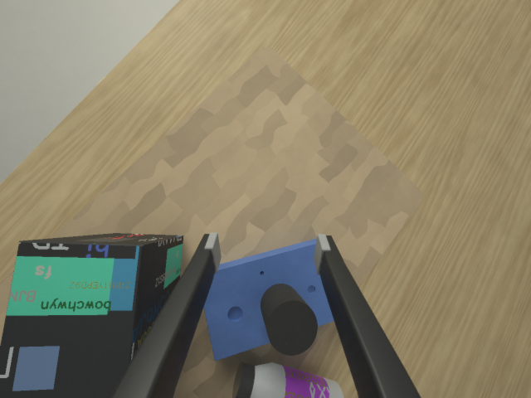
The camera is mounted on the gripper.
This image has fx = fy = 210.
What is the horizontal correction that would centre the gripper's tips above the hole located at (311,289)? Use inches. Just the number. 3.0
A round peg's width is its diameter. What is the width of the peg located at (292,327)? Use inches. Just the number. 1.6
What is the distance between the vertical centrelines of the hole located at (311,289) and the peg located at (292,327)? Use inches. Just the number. 1.4
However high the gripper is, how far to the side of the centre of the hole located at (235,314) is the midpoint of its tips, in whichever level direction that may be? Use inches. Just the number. 3.0
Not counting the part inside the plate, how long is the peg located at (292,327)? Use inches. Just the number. 1.9
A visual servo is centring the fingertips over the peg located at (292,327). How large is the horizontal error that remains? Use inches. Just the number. 2.7
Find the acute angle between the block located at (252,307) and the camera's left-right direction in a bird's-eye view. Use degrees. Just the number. 14
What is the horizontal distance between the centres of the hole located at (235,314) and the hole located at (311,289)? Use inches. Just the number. 3.2
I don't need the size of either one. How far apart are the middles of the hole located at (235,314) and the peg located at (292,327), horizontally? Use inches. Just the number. 1.8
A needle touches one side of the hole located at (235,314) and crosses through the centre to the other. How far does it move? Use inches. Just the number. 0.6
